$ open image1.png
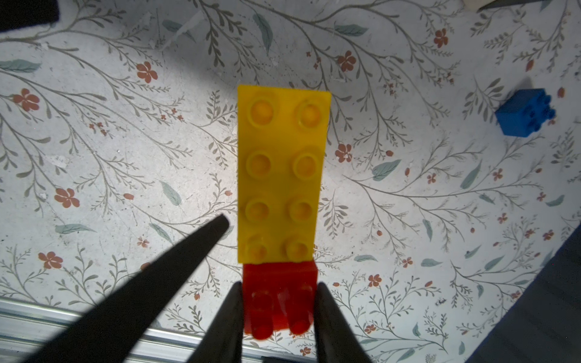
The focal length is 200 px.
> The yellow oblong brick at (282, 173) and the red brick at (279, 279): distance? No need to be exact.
About 42mm.
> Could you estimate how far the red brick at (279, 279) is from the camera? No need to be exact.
About 85mm.
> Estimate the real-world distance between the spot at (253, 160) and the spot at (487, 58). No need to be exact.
About 263mm.
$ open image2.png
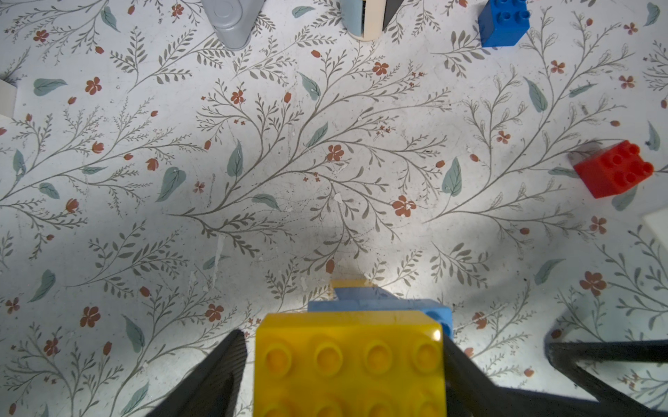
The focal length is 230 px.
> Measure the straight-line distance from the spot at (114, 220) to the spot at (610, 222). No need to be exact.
About 432mm.
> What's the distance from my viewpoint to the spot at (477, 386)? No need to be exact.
About 66mm.
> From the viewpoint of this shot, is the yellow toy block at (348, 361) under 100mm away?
Yes.
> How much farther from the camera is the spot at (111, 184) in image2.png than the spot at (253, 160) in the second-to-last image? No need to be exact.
139mm.
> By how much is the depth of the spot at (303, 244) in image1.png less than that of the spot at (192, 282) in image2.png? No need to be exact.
113mm.
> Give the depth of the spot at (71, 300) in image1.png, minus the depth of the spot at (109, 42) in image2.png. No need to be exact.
-32mm.
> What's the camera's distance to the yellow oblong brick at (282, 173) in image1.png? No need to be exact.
About 76mm.
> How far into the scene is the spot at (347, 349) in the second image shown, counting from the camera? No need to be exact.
About 72mm.
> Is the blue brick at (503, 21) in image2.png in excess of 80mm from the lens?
Yes.
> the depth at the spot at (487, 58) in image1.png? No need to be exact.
About 196mm.
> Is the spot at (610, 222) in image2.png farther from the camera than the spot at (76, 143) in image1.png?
Yes.
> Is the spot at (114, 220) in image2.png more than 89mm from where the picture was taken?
Yes.
